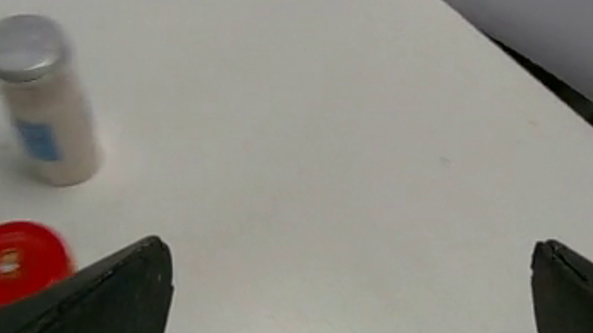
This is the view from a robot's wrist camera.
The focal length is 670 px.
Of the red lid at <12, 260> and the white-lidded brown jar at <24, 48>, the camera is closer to the red lid.
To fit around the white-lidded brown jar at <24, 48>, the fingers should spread 56 mm.
